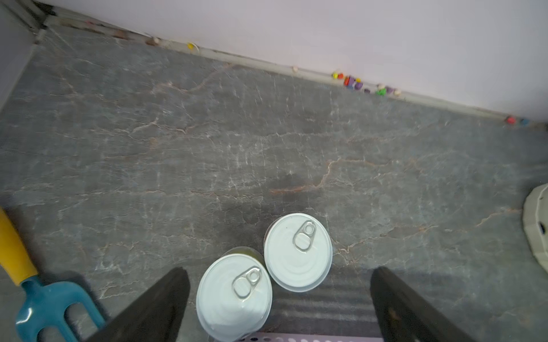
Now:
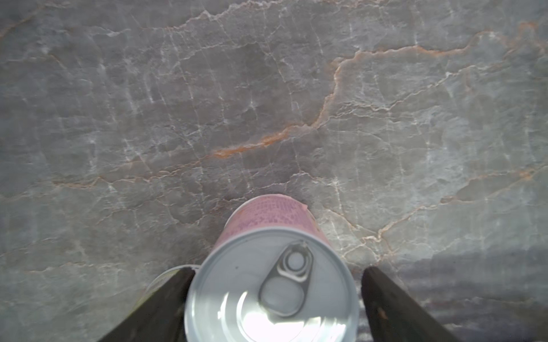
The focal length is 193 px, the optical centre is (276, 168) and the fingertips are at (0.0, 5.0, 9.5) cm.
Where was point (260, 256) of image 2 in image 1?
[296, 223]
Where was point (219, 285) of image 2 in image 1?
[280, 233]
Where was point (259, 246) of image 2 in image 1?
[294, 221]
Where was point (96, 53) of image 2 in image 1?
[228, 140]
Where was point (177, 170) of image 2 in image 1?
[250, 196]
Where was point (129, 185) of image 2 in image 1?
[226, 199]
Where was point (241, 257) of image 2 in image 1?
[287, 225]
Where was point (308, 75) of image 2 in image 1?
[316, 164]
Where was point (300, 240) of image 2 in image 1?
[311, 220]
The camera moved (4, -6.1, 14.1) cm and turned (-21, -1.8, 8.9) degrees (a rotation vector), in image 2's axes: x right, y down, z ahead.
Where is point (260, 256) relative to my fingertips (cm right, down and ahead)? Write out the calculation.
In image 1: (296, 223)
Lens distortion: small
With the camera's turn undone = (296, 223) rotated by (21, 1.8, -8.9) degrees = (304, 147)
Disparity in y = 147 - 256 = -109 px
Pixels from centre = 147 - 168 = -21 px
Depth = (focal length · move down - pixels from centre · move ahead) / disparity = (193 · (-6.1) - (-21) · 14.1) / (-109) = (-1177.3 - (-296.1)) / (-109) = -881.2 / (-109) = 8.1 cm
Right of the camera ≈ -0.6 cm
Down from the camera ≈ 3.5 cm
Offset = (right, down, depth) - fingertips = (-0.6, 3.5, 8.1) - (0.0, 5.0, 9.5) = (-0.6, -1.5, -1.4) cm
Would closing now pinch that exact spot? no
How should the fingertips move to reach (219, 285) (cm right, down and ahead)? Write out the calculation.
In image 1: (280, 233)
Lens distortion: small
With the camera's turn undone = (280, 233) rotated by (21, 1.8, -8.9) degrees = (290, 158)
Disparity in y = 158 - 285 = -127 px
Pixels from centre = 158 - 168 = -10 px
Depth = (focal length · move down - pixels from centre · move ahead) / disparity = (193 · (-6.1) - (-10) · 14.1) / (-127) = (-1177.3 - (-141)) / (-127) = -1036.3 / (-127) = 8.2 cm
Right of the camera ≈ -2.4 cm
Down from the camera ≈ 4.7 cm
Offset = (right, down, depth) - fingertips = (-2.4, 4.7, 8.2) - (0.0, 5.0, 9.5) = (-2.4, -0.3, -1.3) cm
Would closing now pinch that exact spot? maybe
